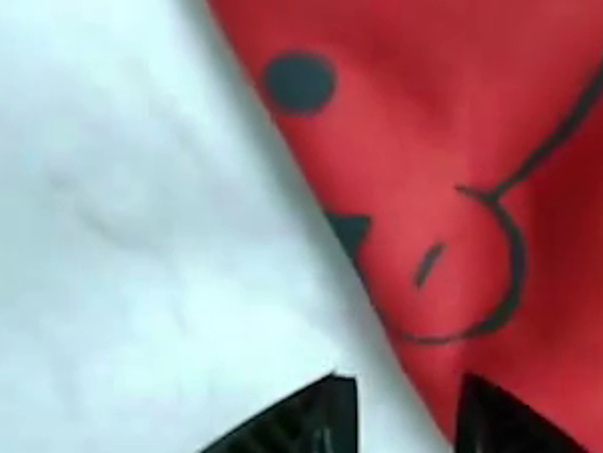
Checking: how far is the spot at (228,378) from my camera right now?
A: 168 mm B: 337 mm
A
Checking: how far is the spot at (486,300) from my camera right now?
A: 79 mm B: 151 mm
B
Checking: how far is the spot at (8,242) from my camera right now?
A: 342 mm B: 160 mm
B
Checking: how far is the spot at (408,64) from my camera right now?
A: 136 mm B: 64 mm
A
Checking: how far is the spot at (418,370) from my camera right now?
A: 154 mm B: 101 mm
A
Checking: how far is the spot at (482,234) from my camera right now?
A: 310 mm B: 34 mm C: 70 mm D: 148 mm
D
